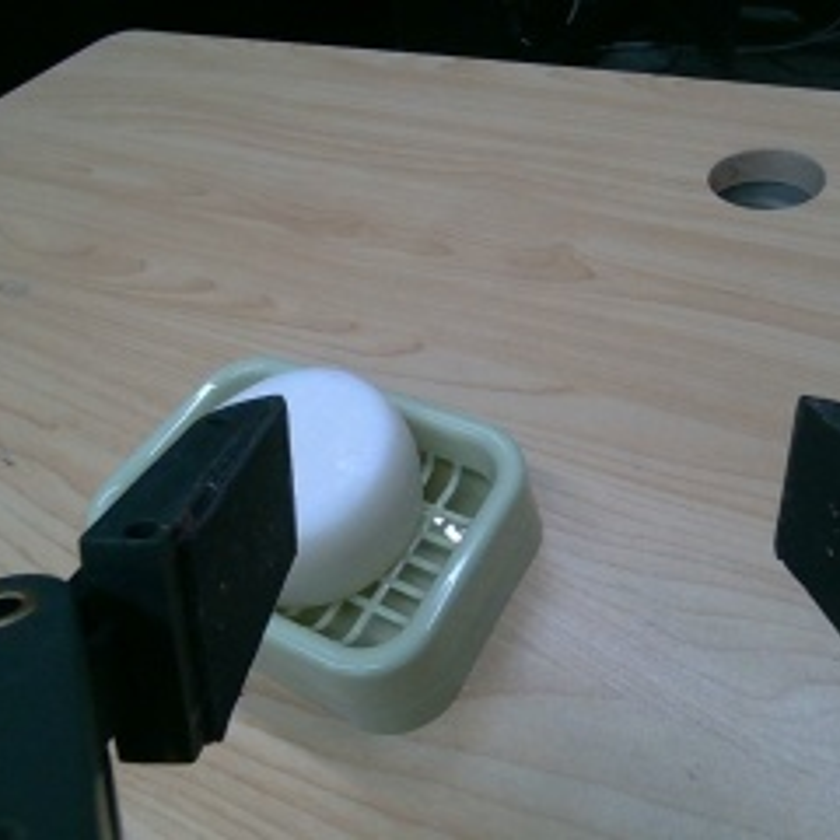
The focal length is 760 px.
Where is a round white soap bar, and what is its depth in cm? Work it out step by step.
Location: (355, 456)
Edges: (311, 370), (363, 585)
Apparent span = √((363 - 311)² + (585 - 370)²) = 221 px
Real span ≈ 6.3 cm
Depth = focal length × real span / apparent span = 760 × 6.3 / 221 = 21.7 cm
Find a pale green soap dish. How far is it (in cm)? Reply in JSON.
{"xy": [376, 652], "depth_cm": 18.3}
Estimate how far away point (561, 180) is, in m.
0.366
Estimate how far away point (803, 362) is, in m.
0.266
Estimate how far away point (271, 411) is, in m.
0.093
